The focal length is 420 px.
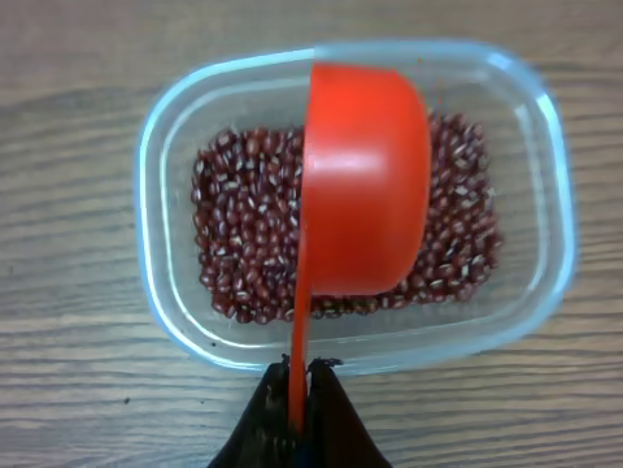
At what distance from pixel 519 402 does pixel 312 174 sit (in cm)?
20.2

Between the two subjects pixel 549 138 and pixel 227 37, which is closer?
pixel 549 138

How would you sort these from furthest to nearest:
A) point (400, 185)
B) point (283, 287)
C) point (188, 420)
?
point (188, 420) → point (283, 287) → point (400, 185)

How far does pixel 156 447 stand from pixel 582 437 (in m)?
0.225

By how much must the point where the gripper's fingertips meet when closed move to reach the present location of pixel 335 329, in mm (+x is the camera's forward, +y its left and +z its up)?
(125, -13, -15)

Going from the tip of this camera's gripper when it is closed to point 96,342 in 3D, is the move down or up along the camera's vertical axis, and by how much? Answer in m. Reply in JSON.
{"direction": "down", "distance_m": 0.022}

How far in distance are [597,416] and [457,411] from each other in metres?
0.077

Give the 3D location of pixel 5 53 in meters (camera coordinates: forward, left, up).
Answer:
(0.223, 0.164, 0.096)

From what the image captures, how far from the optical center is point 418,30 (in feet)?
0.765

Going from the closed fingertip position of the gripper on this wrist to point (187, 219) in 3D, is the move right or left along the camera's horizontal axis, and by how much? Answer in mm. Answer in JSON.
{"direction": "left", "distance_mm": 53}

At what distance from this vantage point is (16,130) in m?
0.221

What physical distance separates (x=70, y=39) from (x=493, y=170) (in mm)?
240

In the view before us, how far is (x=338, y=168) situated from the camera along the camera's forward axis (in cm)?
9.1

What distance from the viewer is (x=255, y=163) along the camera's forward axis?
0.611 ft

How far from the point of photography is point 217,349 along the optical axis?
148 millimetres

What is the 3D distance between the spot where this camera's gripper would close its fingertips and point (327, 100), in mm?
65

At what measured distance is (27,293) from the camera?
0.217 meters

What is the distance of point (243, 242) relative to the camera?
7.29 inches

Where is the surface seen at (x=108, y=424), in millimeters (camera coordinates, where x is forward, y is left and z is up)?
(215, 104, -98)

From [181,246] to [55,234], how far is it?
3.91 inches

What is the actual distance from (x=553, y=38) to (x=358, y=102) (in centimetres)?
20.5

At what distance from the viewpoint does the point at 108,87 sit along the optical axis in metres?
0.224

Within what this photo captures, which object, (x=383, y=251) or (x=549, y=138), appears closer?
(x=383, y=251)

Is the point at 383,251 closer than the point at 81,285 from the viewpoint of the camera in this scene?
Yes

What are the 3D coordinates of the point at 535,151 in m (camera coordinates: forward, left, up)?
(0.163, -0.087, 0.032)

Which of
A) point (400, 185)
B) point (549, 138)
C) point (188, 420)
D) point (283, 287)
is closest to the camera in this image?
point (400, 185)

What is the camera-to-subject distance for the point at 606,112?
236 millimetres
